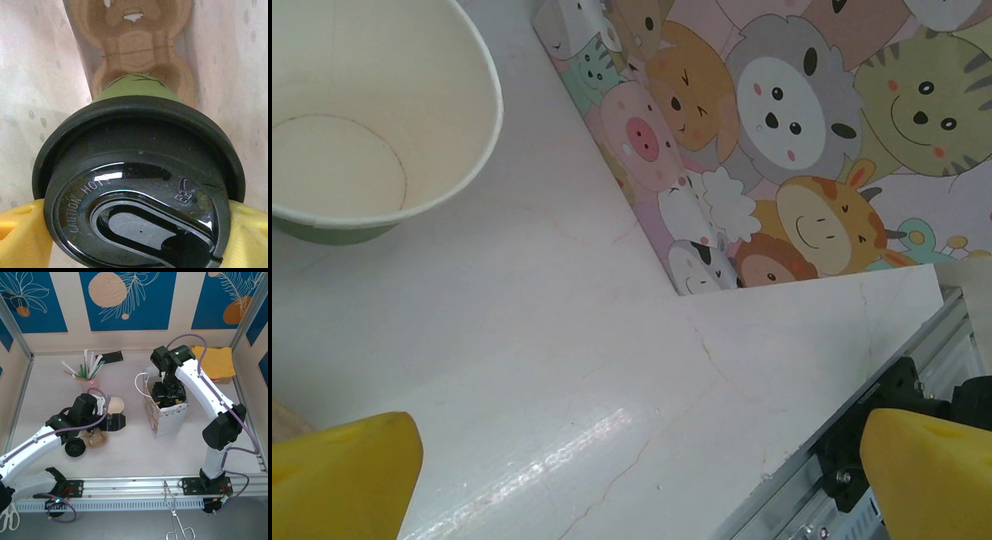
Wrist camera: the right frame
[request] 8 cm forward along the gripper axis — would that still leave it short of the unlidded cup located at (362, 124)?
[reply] yes
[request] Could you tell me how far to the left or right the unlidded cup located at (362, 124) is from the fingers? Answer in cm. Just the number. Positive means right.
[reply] -13.5
